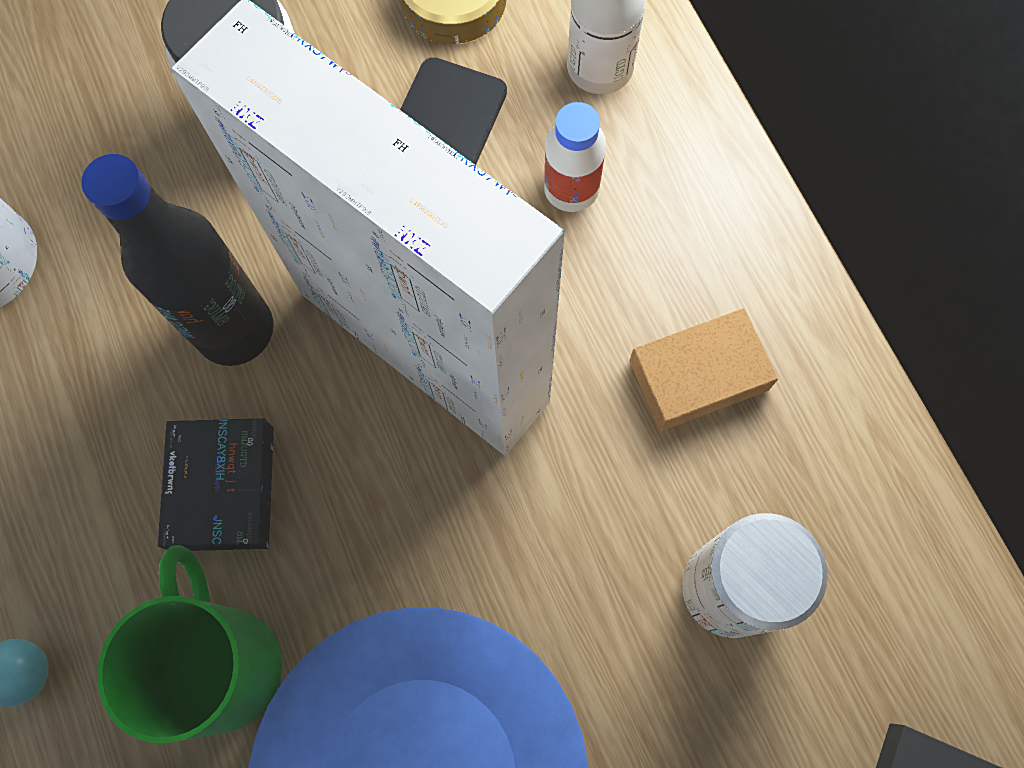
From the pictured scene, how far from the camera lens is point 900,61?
1012 millimetres

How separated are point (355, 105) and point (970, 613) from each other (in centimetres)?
52.4

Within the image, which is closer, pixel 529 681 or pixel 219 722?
pixel 219 722

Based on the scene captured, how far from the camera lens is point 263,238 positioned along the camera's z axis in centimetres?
76.9

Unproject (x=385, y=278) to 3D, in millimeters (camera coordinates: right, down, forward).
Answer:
(-65, -54, 522)

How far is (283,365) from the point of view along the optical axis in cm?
74.0

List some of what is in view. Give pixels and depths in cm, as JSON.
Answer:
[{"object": "bottle", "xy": [180, 264], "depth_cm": 59.2}, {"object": "box", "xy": [702, 369], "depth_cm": 70.4}]

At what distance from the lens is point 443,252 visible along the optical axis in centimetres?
44.7

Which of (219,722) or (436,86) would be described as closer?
(219,722)

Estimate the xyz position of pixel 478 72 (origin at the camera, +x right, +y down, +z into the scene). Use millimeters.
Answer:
(-26, -246, 797)

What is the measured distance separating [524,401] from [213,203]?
312 millimetres

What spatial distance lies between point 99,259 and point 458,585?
1.206ft

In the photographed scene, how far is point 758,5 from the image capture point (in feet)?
4.069

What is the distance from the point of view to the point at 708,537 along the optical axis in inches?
27.61

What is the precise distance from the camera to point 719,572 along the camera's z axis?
0.575 m

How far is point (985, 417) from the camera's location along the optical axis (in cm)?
113.2

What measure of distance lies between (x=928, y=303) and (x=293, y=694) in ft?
2.752

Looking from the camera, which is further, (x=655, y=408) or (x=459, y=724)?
(x=655, y=408)
